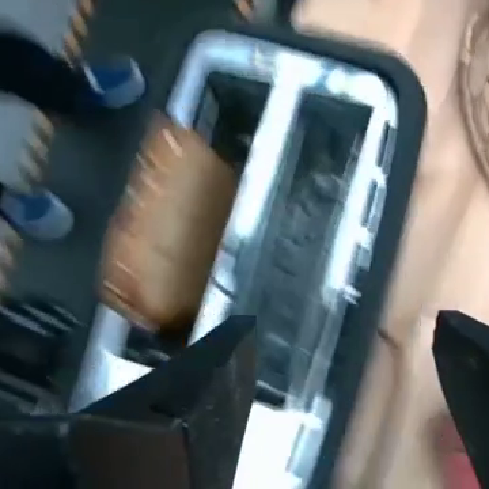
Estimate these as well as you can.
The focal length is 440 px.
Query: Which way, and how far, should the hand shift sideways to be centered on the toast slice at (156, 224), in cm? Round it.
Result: 7 cm to the left.
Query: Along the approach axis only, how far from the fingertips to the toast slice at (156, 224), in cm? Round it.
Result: 6 cm.
